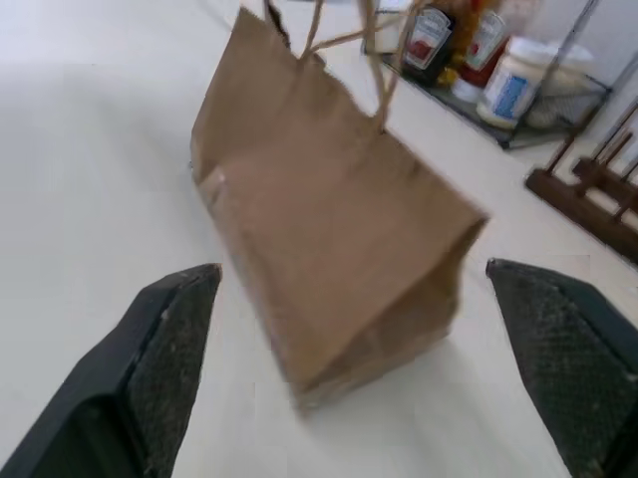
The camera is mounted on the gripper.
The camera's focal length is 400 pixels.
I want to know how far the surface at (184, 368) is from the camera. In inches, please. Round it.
about 3 inches

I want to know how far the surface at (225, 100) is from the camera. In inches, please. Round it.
about 10 inches

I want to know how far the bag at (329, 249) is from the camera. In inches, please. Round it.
about 7 inches

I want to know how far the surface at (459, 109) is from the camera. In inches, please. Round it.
about 20 inches

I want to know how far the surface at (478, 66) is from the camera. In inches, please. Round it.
about 21 inches

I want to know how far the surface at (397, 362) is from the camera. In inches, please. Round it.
about 8 inches

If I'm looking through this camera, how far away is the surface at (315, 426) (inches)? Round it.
about 7 inches

